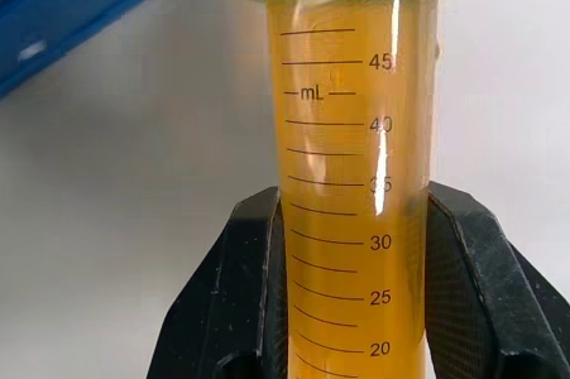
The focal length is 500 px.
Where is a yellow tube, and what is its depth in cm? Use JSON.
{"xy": [351, 44], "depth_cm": 7.5}
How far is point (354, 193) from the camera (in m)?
0.080
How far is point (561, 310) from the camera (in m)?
0.063
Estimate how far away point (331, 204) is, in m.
0.081
